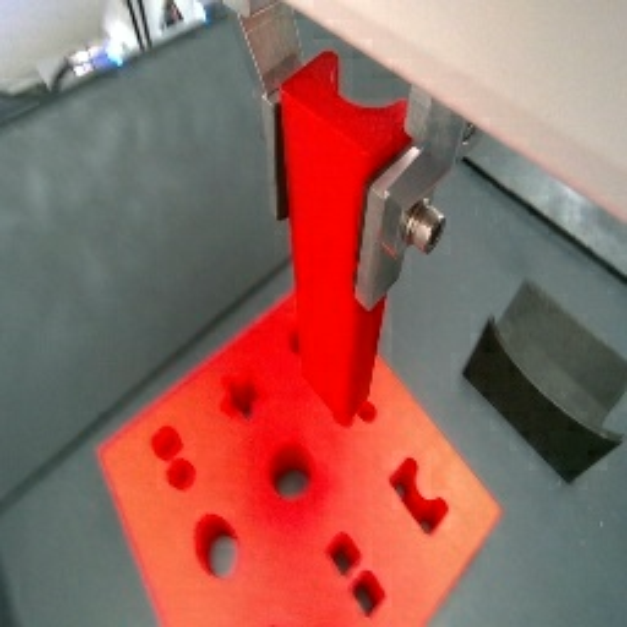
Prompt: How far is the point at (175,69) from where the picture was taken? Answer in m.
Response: It's about 0.388 m away.

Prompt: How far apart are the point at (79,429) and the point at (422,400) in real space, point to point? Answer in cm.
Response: My estimate is 33.7 cm.

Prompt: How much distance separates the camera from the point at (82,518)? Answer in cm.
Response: 33.7 cm from the camera.

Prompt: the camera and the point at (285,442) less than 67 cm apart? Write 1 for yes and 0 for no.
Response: 1

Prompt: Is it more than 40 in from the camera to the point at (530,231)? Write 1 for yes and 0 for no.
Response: 0

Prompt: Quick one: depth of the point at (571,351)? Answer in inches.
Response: The point at (571,351) sits about 15.4 in away.

